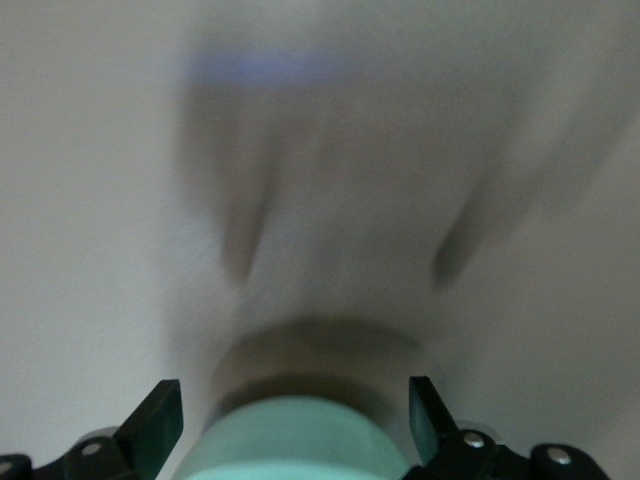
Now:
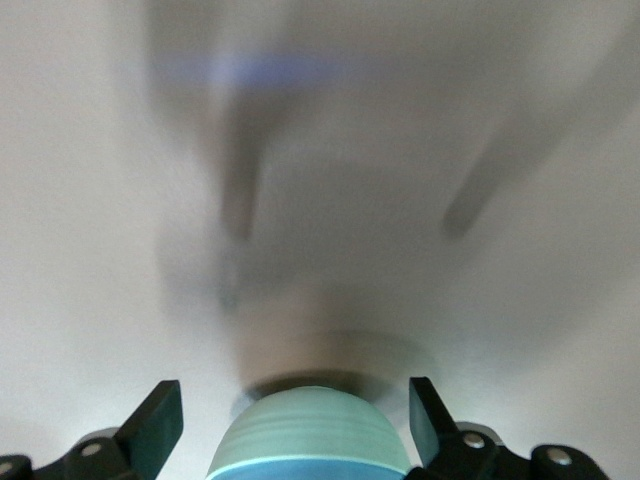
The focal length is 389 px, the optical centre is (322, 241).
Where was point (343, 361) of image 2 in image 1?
[325, 375]
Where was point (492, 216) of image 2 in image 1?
[482, 169]
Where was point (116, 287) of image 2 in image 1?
[68, 263]
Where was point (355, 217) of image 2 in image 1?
[332, 169]
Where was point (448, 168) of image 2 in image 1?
[429, 105]
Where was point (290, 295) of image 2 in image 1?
[262, 276]
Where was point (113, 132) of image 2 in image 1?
[76, 58]
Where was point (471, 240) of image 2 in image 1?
[462, 202]
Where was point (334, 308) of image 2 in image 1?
[313, 296]
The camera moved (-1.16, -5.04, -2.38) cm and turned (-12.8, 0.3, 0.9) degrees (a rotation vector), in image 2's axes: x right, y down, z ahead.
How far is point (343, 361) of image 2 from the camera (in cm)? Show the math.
Same point in image 1: (325, 375)
Lens distortion: small
With the camera's turn undone = (325, 375) rotated by (12.8, -0.3, -0.9) degrees = (324, 283)
Parallax in y = 283 − 361 = -78 px
Pixels from centre = 283 − 241 = 42 px
Depth = (focal length × move down − pixels from centre × move ahead) / parallax = (389 × (-5.04) − 42 × (-2.38)) / (-78) = (-1960.56 − (-99.96)) / (-78) = -1860.6 / (-78) = 23.9 cm
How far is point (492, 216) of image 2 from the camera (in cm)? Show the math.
Same point in image 1: (482, 169)
Lens distortion: small
With the camera's turn undone = (482, 169) rotated by (12.8, -0.3, -0.9) degrees = (489, 71)
Parallax in y = 71 − 216 = -145 px
Pixels from centre = 71 − 241 = -170 px
Depth = (focal length × move down − pixels from centre × move ahead) / parallax = (389 × (-5.04) − (-170) × (-2.38)) / (-145) = (-1960.56 − 404.6) / (-145) = -2365.16 / (-145) = 16.3 cm
